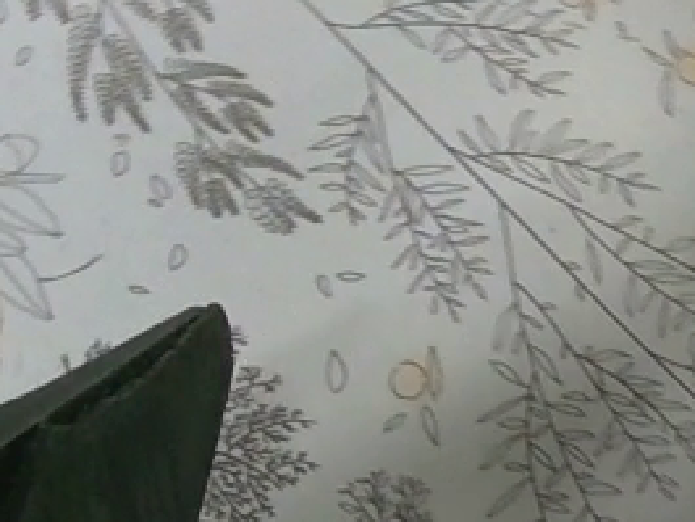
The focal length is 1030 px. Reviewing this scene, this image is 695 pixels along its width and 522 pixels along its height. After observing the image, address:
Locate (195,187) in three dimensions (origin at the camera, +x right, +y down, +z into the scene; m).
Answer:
(-0.031, -0.015, 0.220)

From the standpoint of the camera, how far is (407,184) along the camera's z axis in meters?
0.218

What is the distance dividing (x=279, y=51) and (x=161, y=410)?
0.120 m

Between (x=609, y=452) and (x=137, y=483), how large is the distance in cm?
10.4

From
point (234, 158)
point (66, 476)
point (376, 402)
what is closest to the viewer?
point (66, 476)

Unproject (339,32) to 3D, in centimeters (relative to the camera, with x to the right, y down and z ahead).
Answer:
(-0.1, -5.1, 23.2)

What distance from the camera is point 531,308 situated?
20.7 centimetres

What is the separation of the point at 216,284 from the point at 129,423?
0.303ft

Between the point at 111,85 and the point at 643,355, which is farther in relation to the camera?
the point at 111,85

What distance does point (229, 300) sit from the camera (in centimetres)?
21.1

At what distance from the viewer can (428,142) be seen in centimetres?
22.1

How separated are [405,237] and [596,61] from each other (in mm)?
61

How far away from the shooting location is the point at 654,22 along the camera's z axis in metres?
0.230

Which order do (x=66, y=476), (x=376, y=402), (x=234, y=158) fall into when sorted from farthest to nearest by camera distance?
(x=234, y=158)
(x=376, y=402)
(x=66, y=476)

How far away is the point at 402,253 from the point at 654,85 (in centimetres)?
7.0

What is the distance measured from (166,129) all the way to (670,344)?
0.375 ft

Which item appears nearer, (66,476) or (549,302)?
(66,476)

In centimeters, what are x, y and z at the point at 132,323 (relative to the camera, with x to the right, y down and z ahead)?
(-4.1, 1.2, 21.0)

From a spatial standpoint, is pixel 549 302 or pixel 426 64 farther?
pixel 426 64

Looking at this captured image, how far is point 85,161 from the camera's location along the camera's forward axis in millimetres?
223

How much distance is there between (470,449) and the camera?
19.7cm

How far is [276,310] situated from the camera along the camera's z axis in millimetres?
209

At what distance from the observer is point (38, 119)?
0.227m
